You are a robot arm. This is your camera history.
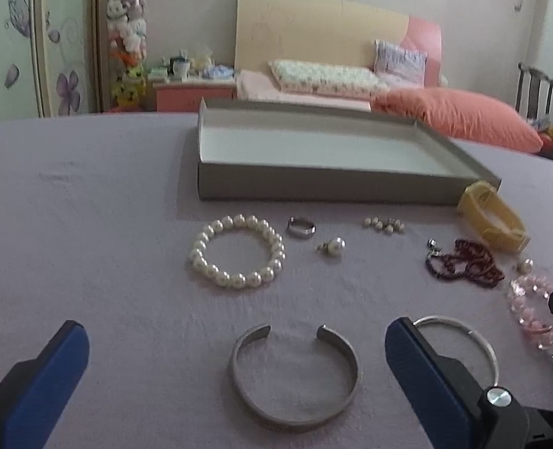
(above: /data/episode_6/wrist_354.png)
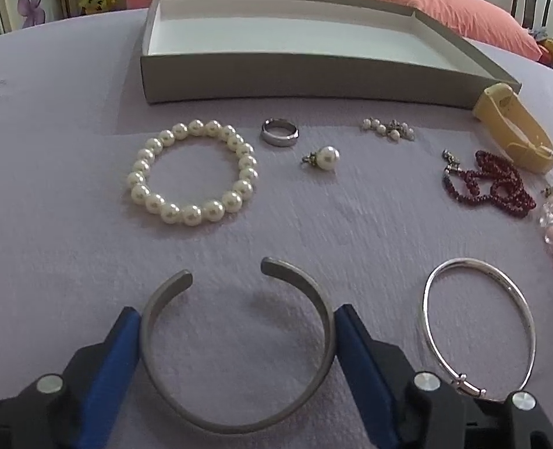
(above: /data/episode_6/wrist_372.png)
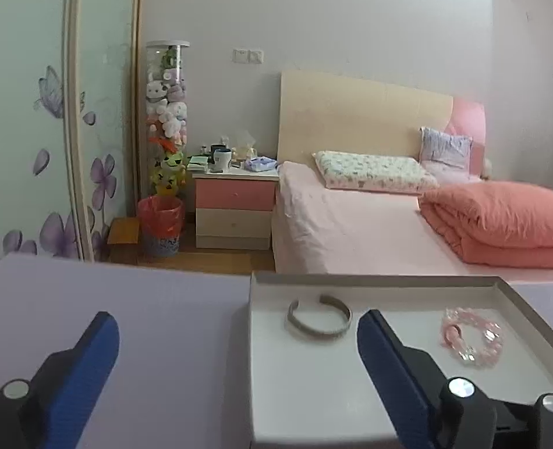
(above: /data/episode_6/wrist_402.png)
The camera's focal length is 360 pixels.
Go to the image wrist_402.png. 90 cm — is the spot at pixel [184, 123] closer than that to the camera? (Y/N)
N

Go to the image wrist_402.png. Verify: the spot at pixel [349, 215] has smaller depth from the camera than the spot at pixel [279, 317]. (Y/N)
N

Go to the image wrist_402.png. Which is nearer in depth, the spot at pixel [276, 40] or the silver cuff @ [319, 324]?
The silver cuff @ [319, 324] is in front.

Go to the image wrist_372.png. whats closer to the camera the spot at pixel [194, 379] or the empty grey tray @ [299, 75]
It's the spot at pixel [194, 379].

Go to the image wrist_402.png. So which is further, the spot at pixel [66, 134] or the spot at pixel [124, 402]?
I'd go with the spot at pixel [66, 134].

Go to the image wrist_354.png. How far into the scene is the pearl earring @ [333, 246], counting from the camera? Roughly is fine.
That's 26 cm.

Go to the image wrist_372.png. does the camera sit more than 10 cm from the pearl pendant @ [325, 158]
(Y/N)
Y

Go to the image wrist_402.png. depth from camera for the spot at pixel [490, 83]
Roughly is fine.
Depth: 217 cm.

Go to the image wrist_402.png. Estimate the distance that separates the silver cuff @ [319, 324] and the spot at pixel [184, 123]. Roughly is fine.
They're about 186 cm apart.

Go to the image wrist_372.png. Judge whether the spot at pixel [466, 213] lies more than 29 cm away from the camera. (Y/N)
N

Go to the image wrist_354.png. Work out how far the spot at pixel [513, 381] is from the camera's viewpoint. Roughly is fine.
17 cm from the camera.

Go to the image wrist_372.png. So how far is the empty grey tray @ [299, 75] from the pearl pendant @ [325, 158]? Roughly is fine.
approx 7 cm

